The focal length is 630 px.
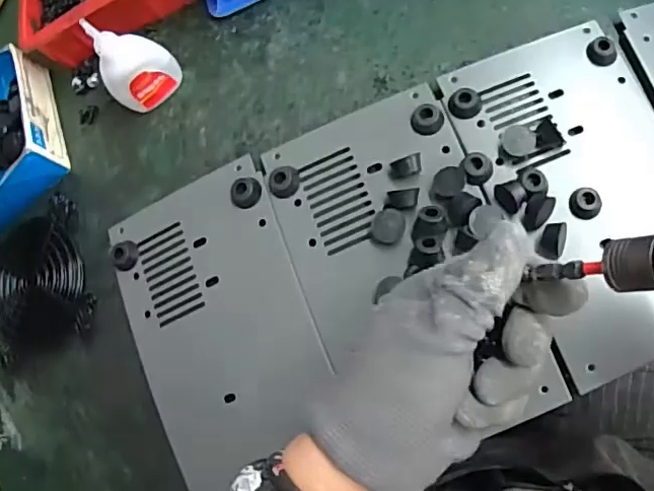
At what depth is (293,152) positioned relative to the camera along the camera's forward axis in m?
0.38

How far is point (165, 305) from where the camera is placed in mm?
381

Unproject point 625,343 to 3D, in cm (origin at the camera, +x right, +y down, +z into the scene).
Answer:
(16.1, 5.2, 30.8)

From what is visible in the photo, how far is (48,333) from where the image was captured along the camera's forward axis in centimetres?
40.9

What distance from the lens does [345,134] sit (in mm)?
371

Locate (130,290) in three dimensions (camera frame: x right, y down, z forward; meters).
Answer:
(-0.128, 0.026, 0.389)

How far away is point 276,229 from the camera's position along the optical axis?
0.37 meters

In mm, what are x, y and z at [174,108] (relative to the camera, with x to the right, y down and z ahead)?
(-109, -95, 419)

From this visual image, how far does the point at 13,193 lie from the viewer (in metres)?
0.40

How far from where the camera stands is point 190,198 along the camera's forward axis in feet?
1.28

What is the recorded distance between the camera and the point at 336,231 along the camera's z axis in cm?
35.9

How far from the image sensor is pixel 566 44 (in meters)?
0.35
